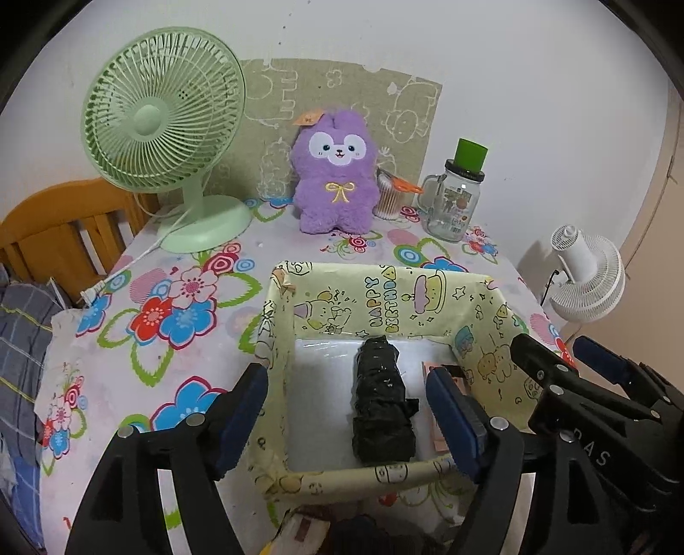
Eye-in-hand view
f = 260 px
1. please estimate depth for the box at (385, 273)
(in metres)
About 0.21 m from the camera.
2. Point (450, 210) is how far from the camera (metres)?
That's 0.41 m.
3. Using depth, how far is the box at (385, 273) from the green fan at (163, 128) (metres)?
Estimated: 0.27 m.
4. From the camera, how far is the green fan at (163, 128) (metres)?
It's about 0.18 m away.
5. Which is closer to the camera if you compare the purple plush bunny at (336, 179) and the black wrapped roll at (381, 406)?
The black wrapped roll is in front.
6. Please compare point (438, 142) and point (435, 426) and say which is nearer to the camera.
Point (435, 426).
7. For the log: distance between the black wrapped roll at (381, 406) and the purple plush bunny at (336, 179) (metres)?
~0.32 m
